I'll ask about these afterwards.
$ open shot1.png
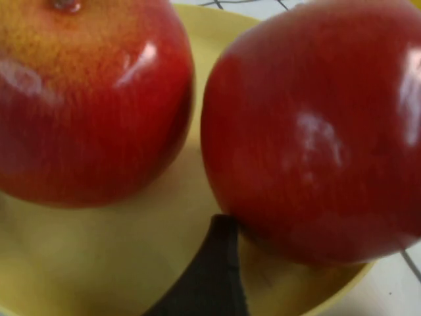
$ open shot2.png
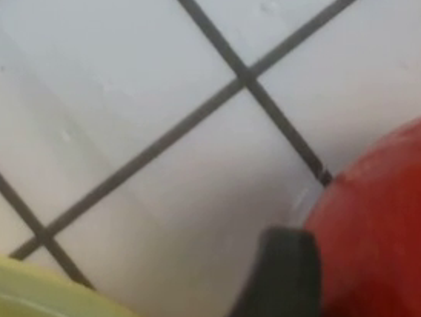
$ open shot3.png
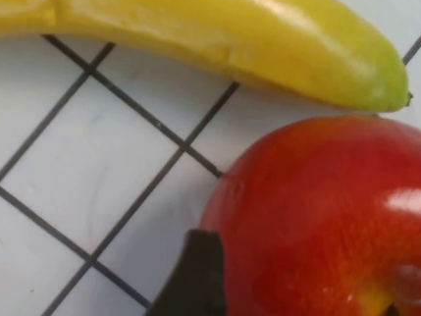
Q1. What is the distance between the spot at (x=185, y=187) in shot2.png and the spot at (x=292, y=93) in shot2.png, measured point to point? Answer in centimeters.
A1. 2.7

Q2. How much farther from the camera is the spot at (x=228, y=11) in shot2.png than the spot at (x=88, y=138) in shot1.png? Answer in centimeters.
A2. 6.8

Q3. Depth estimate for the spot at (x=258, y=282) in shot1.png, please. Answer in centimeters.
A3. 13.7

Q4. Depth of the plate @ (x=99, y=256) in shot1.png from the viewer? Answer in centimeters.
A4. 13.9

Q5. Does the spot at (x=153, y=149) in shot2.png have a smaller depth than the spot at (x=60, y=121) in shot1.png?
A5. no

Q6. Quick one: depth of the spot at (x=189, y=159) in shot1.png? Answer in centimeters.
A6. 17.4

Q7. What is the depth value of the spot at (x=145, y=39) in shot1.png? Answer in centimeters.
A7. 10.6

